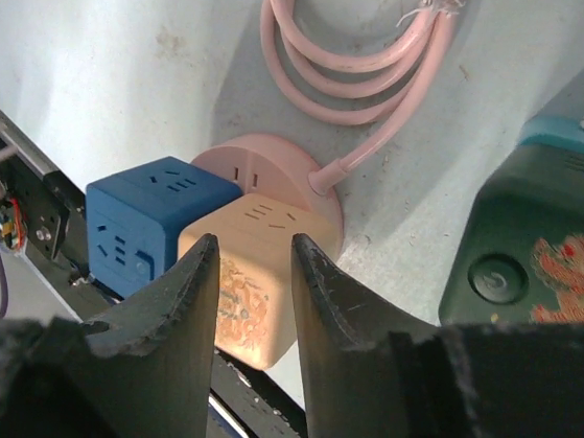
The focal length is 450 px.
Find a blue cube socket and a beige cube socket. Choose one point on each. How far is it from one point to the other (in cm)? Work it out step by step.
Blue cube socket: pixel (158, 197), depth: about 22.4 cm
Beige cube socket: pixel (256, 224), depth: about 20.6 cm
Difference in the image plane: about 5.0 cm
Depth difference = 22.4 - 20.6 = 1.8 cm
Straight-line distance = sqrt(difference in the image plane^2 + depth difference^2) = sqrt(5.0^2 + 1.8^2) = 5.3 cm
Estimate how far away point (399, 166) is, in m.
0.224
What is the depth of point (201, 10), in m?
0.264
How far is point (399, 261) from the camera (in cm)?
24.0
